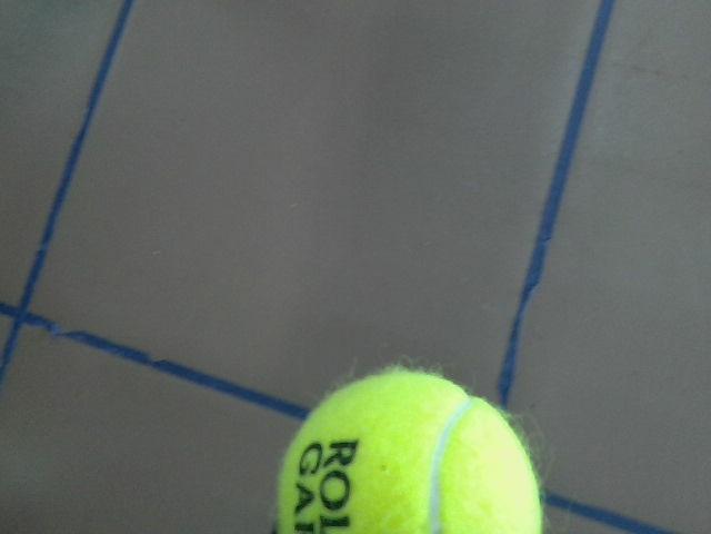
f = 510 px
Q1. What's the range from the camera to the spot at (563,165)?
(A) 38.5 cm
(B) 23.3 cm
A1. (A) 38.5 cm

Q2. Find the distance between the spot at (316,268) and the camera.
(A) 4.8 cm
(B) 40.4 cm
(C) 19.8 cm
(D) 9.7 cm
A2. (B) 40.4 cm

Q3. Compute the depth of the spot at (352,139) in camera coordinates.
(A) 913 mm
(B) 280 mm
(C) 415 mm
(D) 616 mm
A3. (C) 415 mm

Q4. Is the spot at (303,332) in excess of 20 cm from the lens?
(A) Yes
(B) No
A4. (A) Yes

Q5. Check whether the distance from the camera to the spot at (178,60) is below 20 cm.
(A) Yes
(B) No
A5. (B) No

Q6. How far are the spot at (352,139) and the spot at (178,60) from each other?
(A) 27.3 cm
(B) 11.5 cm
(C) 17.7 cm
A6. (C) 17.7 cm

